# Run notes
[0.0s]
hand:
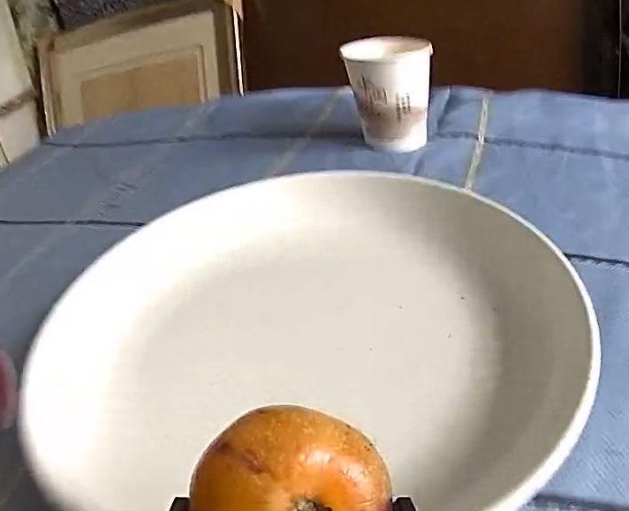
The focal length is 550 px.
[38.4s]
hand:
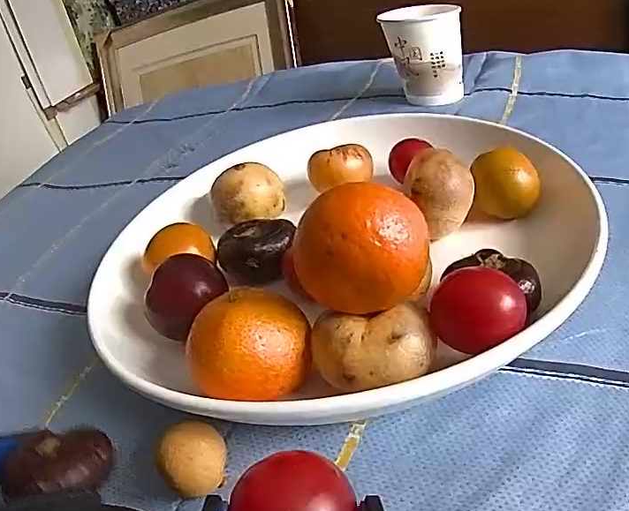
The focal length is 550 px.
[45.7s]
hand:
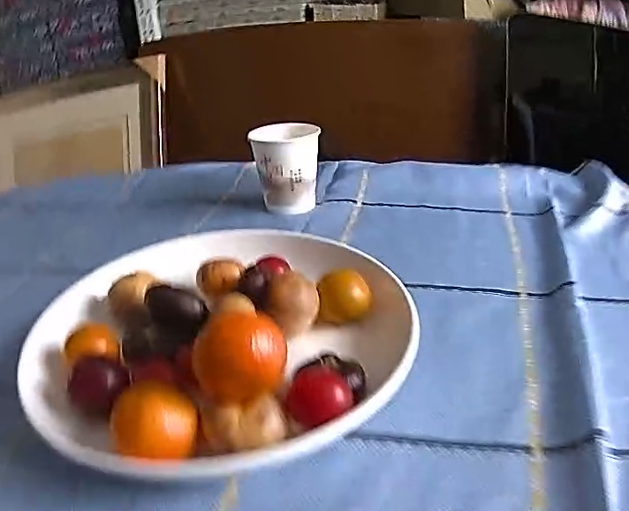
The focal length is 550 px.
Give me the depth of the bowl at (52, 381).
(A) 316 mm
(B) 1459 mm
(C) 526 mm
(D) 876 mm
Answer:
A
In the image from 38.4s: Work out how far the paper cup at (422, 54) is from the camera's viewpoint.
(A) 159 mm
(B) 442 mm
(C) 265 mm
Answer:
B
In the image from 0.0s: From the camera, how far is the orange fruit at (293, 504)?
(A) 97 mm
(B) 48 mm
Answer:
A
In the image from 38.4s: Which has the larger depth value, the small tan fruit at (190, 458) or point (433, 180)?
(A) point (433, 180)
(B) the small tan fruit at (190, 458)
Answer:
A
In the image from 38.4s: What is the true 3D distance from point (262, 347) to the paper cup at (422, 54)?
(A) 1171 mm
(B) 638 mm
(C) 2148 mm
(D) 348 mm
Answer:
D
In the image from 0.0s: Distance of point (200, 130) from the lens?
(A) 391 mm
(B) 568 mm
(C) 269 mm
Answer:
B
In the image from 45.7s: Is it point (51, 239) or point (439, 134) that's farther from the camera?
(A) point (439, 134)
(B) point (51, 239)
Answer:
A
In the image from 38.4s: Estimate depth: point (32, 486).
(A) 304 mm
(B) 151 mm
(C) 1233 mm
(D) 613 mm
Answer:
B
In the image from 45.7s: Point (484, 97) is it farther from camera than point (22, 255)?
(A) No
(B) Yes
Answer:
B
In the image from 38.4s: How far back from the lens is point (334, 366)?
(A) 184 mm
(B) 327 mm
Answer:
A
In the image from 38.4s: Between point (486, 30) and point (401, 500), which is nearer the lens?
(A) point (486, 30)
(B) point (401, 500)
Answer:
B
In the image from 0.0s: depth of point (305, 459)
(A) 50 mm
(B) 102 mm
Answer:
B
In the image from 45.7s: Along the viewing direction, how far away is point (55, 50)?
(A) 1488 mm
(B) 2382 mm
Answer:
A
